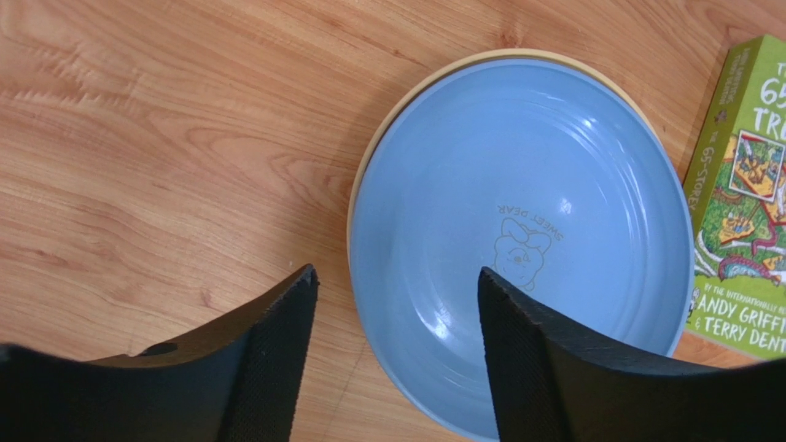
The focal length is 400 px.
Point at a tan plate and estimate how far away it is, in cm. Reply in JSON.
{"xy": [495, 54], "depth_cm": 21.2}
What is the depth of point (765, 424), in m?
0.036
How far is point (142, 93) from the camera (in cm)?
19.6
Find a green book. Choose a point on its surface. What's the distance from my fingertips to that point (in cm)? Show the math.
Where the fingertips would meet: pixel (396, 275), depth ≈ 14.9 cm
Green book: pixel (735, 180), depth ≈ 25.1 cm
Ahead = object depth - fingertip depth = 25.1 - 14.9 = 10.2 cm
Right of the fingertips ≈ 21.5 cm
Down from the fingertips ≈ -4.7 cm
Total distance = sqrt(ahead^2 + right^2 + down^2) = sqrt(10.2^2 + 21.5^2 + (-4.7)^2) = 24.3 cm
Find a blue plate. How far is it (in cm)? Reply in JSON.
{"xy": [519, 183], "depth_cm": 22.9}
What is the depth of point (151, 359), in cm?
6.4
